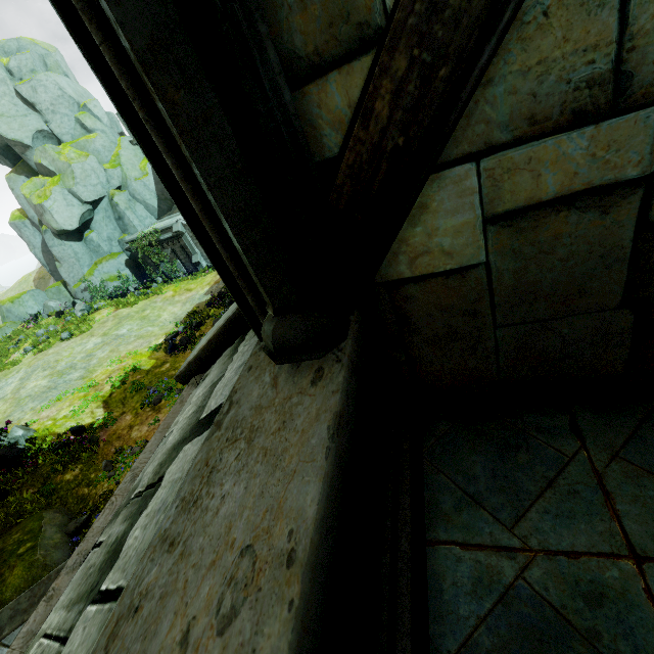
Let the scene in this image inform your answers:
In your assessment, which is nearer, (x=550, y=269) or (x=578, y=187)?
(x=578, y=187)

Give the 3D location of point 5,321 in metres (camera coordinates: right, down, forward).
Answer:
(-25.05, -0.44, 25.48)

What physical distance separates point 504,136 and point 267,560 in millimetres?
1527

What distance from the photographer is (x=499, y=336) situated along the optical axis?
1674 mm

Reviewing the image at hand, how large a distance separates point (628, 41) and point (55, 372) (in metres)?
21.2

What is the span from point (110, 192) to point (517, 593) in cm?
3218

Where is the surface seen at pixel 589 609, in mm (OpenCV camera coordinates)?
(914, 986, 1141)

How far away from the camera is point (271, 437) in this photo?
1.22m

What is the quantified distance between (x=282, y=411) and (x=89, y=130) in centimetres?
3432

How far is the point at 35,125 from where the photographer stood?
24422 millimetres

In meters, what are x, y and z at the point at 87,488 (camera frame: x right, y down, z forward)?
(-7.59, 5.13, 10.35)

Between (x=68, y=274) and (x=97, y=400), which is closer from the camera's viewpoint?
(x=97, y=400)

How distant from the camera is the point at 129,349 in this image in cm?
1691

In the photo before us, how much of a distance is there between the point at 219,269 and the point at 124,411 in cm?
1394

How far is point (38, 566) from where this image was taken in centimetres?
783

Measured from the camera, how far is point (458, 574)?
134 cm

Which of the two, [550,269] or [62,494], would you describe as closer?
[550,269]

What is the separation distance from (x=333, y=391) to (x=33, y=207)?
32464mm

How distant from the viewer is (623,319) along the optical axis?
1.49m

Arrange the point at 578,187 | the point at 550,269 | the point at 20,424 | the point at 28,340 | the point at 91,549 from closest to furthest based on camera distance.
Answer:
1. the point at 578,187
2. the point at 550,269
3. the point at 91,549
4. the point at 20,424
5. the point at 28,340

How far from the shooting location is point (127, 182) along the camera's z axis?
25797mm

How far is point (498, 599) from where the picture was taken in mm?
1241

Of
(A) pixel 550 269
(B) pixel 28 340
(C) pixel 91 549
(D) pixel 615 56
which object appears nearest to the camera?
(D) pixel 615 56
